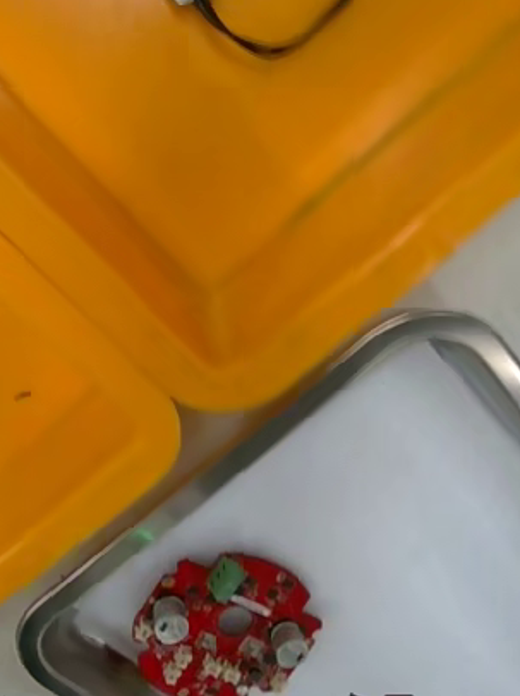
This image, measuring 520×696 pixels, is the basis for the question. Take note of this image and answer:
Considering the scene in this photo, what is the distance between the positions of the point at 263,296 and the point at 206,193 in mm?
48

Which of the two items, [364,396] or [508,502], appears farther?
[508,502]

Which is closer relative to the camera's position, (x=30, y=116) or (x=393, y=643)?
(x=30, y=116)

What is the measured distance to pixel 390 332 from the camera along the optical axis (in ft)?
0.847

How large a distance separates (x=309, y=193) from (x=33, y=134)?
10.2 centimetres

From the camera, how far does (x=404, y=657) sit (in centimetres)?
36.2

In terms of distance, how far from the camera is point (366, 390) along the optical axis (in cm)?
29.6

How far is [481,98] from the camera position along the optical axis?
23.2 centimetres

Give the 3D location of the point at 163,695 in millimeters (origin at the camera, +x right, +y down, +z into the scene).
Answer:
(-51, 187, 347)

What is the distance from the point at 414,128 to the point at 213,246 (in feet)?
0.274

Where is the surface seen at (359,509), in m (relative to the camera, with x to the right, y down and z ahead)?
(0.047, 0.077, 0.320)

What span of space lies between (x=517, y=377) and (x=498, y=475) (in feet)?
0.232

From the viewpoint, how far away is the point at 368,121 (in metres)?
0.255

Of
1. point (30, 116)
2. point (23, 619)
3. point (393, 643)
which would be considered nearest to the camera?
point (30, 116)

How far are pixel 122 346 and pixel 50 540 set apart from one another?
79 mm

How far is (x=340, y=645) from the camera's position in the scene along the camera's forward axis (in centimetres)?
35.2

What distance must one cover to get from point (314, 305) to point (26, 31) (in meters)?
0.133

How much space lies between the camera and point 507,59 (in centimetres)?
23.9

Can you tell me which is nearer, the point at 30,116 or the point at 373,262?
the point at 373,262

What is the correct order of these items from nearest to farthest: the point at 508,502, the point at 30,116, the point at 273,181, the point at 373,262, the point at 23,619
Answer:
1. the point at 373,262
2. the point at 30,116
3. the point at 273,181
4. the point at 23,619
5. the point at 508,502

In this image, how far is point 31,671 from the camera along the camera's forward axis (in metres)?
0.296

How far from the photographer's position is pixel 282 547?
1.056 feet

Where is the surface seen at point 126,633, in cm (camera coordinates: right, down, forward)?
(-6.8, 14.5, 32.9)
